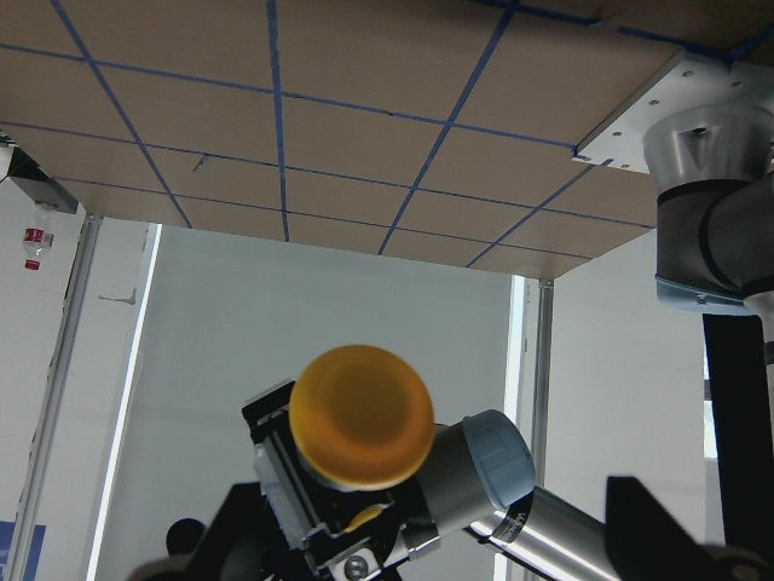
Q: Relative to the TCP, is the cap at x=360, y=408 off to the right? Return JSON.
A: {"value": false}
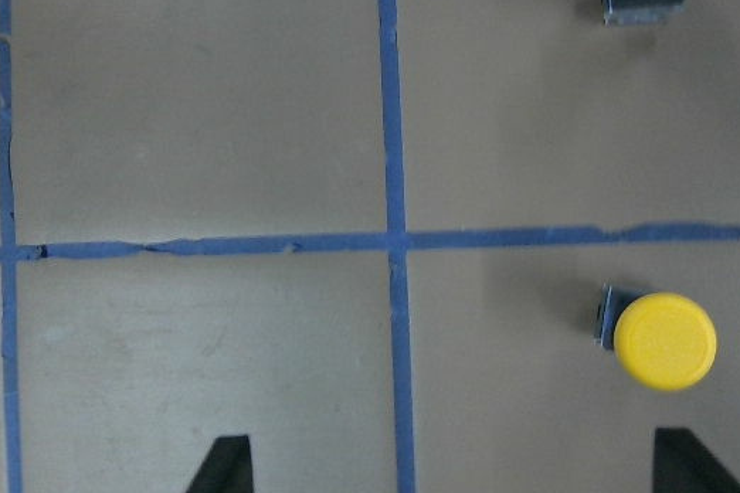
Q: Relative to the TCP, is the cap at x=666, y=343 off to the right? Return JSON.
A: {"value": true}
